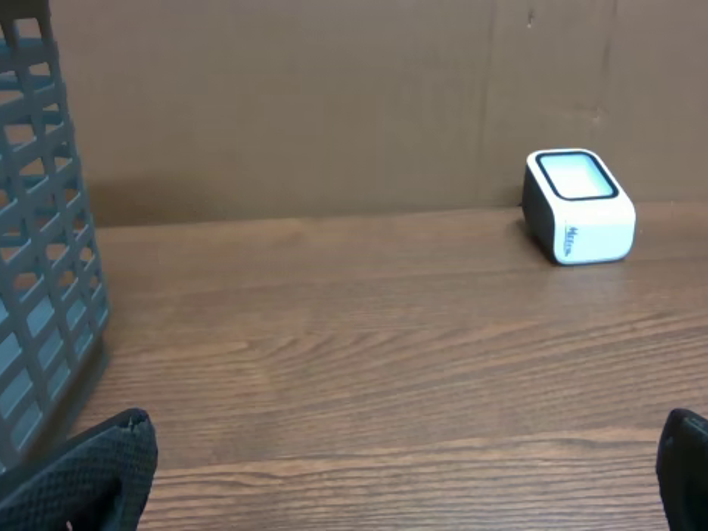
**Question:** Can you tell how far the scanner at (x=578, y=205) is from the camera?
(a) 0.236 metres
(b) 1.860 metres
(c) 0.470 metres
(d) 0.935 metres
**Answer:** c

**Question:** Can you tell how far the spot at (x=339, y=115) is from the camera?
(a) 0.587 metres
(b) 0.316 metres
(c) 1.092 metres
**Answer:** a

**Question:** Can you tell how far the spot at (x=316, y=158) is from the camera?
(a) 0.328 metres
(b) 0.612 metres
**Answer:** b

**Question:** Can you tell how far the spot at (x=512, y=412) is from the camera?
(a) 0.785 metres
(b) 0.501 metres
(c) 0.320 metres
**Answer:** c

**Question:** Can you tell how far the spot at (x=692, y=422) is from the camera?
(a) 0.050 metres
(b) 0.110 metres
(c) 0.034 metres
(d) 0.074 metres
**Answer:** d

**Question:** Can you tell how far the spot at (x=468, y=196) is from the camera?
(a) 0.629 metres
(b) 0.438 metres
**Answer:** a

